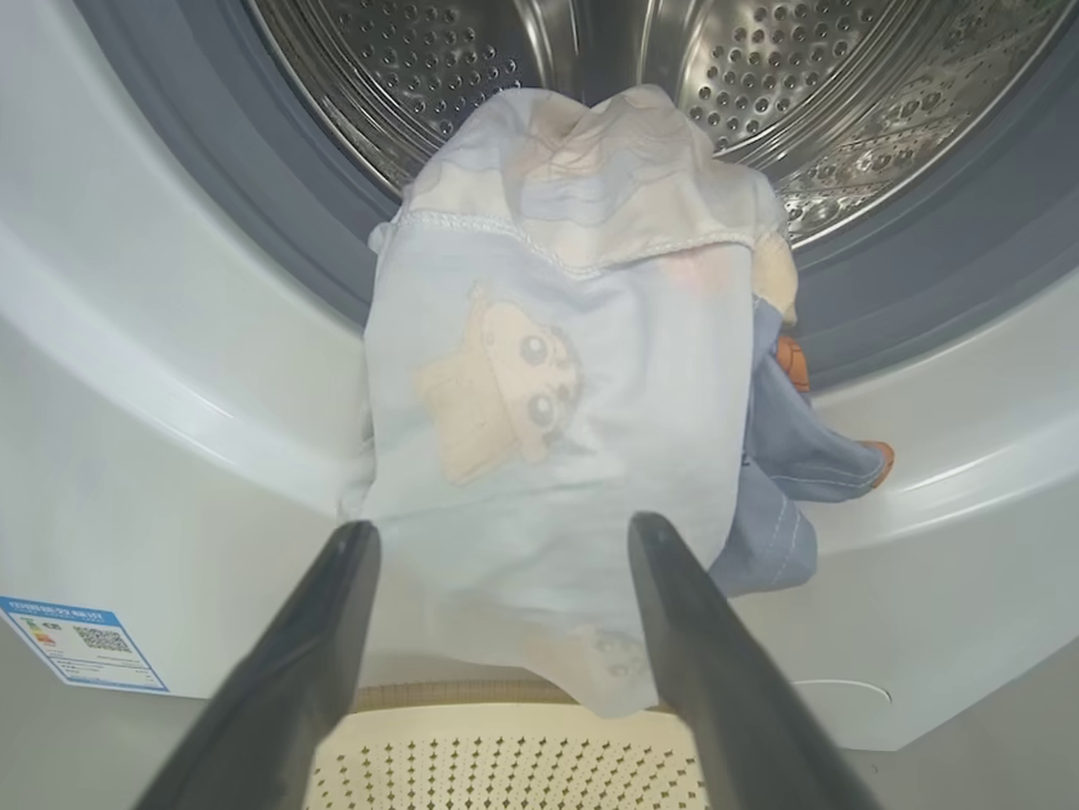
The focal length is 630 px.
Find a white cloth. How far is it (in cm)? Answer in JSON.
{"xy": [581, 247], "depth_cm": 18.4}
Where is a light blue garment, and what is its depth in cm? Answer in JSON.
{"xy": [804, 466], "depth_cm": 20.2}
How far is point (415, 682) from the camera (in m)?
0.301
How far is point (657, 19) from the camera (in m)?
0.417
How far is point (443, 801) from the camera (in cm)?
34.7
